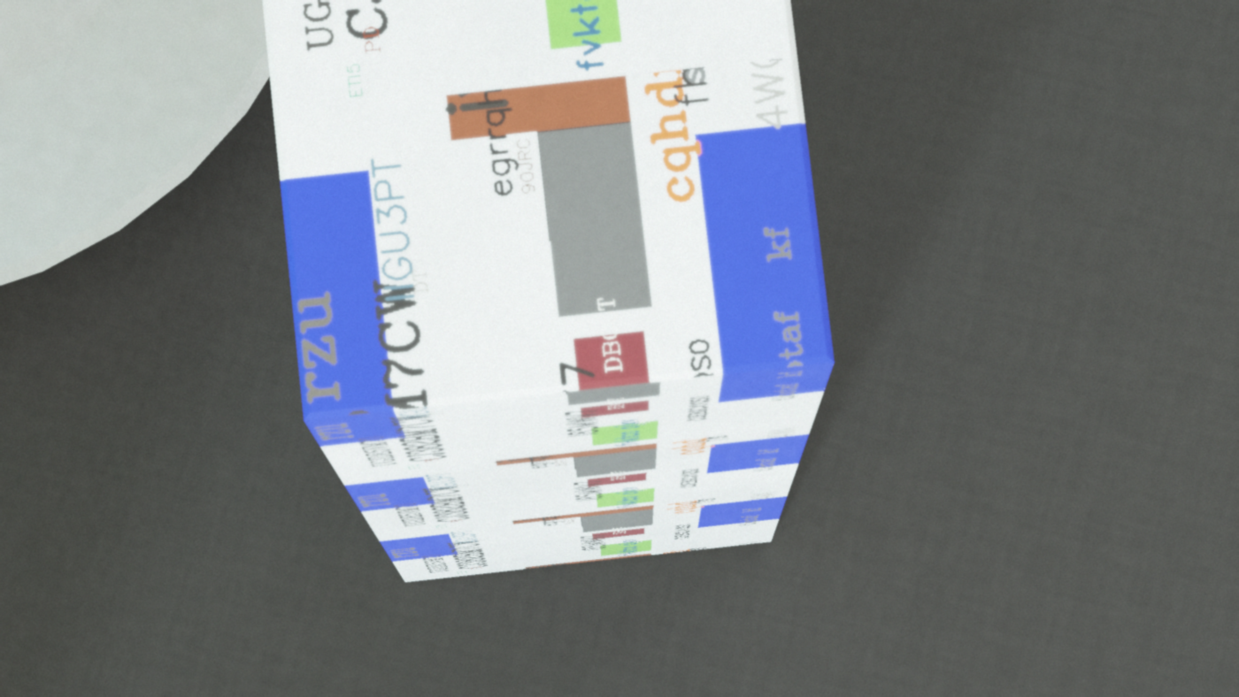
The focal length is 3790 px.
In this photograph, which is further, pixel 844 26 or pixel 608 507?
pixel 844 26

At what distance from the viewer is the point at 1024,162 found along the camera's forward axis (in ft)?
2.295

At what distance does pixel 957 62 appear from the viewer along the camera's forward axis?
2.304ft

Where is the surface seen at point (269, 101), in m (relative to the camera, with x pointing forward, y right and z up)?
(0.702, -0.065, 0.046)

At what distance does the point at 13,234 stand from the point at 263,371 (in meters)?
0.052

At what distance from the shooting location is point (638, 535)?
0.652m

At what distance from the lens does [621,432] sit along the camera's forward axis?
20.38 inches

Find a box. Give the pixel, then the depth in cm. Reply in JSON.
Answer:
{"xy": [550, 271], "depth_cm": 47.6}

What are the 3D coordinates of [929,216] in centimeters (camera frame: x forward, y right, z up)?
(69.8, 5.7, 2.4)

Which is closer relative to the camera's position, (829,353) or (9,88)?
(829,353)

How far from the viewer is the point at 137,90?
0.688m

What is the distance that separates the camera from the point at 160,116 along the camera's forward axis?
68.3cm

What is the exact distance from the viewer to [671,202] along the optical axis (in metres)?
0.477

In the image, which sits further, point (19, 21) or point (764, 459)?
point (19, 21)

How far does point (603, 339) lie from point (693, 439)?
6.2cm

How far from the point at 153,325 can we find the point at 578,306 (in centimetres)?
23.4

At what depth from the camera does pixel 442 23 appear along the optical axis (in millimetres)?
481

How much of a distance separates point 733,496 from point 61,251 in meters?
0.139
